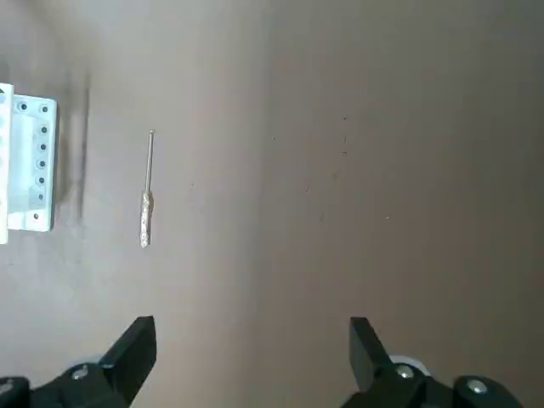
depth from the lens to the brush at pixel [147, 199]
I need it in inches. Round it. That's 22 inches.
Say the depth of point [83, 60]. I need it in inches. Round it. Roughly 21 inches.
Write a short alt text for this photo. Gripper above a thin brush and a pale rack
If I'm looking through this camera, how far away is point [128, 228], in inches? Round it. 22 inches.
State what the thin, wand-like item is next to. It is to the right of a pale blue and white rack-like object with rows of holes.
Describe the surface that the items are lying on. The items are on a smooth, slightly shiny, grey-brown surface with a few dark specks.
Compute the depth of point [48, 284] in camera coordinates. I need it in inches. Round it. About 22 inches.
